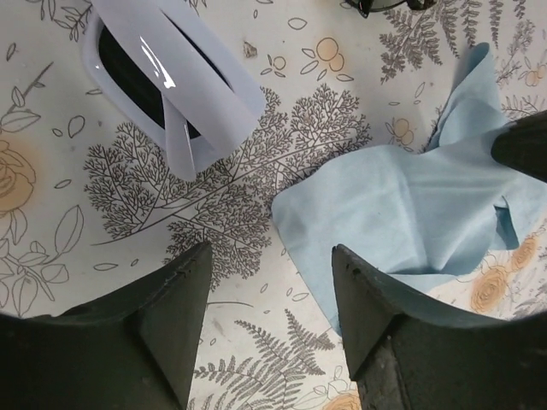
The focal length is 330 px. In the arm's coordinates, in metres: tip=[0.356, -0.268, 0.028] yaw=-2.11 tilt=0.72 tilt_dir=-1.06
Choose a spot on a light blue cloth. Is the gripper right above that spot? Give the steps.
Light blue cloth: at (422, 217)
Where the gripper would land: (258, 240)
Offset right in the image ≈ 0.099 m
Offset up in the image ≈ 0.003 m
Image right, in the arm's axes = (cos(yaw), sin(yaw)) = (cos(-2.11), sin(-2.11)) = (-0.513, -0.858)
Image up, in the arm's axes = (-sin(yaw), cos(yaw)) = (0.858, -0.513)
Move = offset right × image right + offset up × image up = 0.099 × (-0.513, -0.858) + 0.003 × (0.858, -0.513) = (-0.048, -0.086) m
New position = tip + move = (0.356, -0.268) + (-0.048, -0.086) = (0.308, -0.354) m
Distance to move = √((-0.048)² + (-0.086)²) = 0.098 m
Lined up (within 0.02 m)? 0.098 ≥ 0.02, so no
